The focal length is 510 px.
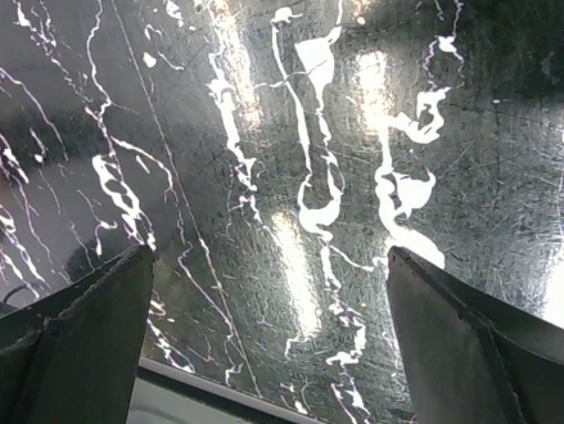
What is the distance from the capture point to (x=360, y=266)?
234 mm

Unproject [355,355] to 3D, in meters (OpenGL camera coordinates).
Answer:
(0.040, -0.079, -0.280)

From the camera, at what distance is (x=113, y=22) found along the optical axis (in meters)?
0.21

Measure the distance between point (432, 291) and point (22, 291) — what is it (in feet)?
1.51

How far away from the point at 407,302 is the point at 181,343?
0.28 m

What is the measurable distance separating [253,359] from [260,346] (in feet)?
0.07

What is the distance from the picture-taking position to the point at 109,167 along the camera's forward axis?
27.9 cm

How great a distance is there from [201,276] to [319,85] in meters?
0.16

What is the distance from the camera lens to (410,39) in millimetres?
158

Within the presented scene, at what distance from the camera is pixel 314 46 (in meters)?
0.18

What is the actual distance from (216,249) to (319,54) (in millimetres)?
138

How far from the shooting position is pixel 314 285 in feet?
0.85

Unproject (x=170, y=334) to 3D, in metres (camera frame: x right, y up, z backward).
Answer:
(-0.084, -0.091, -0.377)

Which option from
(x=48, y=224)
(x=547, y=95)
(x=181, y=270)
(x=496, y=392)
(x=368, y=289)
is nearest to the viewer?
(x=496, y=392)

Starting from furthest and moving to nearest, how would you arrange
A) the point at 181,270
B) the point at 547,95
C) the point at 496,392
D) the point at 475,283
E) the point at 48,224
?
the point at 48,224, the point at 181,270, the point at 475,283, the point at 547,95, the point at 496,392

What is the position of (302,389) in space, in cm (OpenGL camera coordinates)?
(1.3, -11.6, -33.4)

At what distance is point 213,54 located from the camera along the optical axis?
0.20m

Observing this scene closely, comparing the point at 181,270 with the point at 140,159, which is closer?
the point at 140,159

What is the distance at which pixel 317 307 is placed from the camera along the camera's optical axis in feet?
0.89

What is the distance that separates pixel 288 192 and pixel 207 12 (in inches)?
3.29

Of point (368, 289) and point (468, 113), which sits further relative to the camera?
point (368, 289)

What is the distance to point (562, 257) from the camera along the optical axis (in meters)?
0.18

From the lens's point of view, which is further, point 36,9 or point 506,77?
point 36,9
